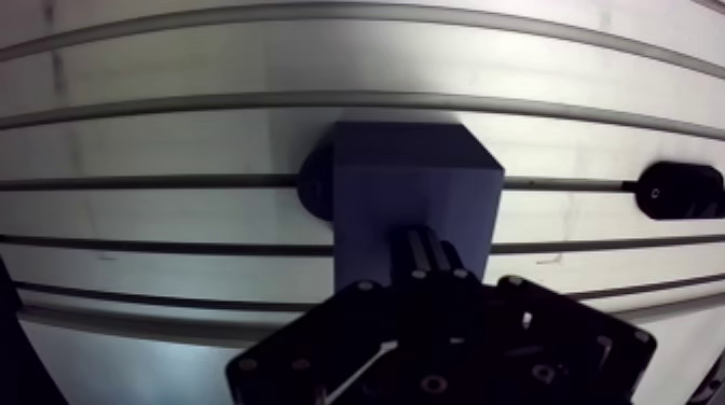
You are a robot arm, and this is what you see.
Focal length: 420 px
[request] Please verify whether the lens is less than 0.23 m from the blue block located at 408,178.
A. No
B. Yes
[reply] B. Yes
[request] Which is nearest the camera out of pixel 74,42 and pixel 652,145?
A. pixel 74,42
B. pixel 652,145
[reply] A. pixel 74,42
[request] Of the two, pixel 273,176 and pixel 302,359, which one is farther back?
A. pixel 273,176
B. pixel 302,359
[reply] A. pixel 273,176
[request] How far off is pixel 297,177 from whoever took this picture?
A. 0.16 m
B. 0.11 m
C. 0.07 m
D. 0.25 m
[reply] D. 0.25 m
[request] What's the distance to pixel 226,341 from the camera position?
A. 1.16 m
B. 0.30 m
C. 2.28 m
D. 0.59 m
[reply] B. 0.30 m
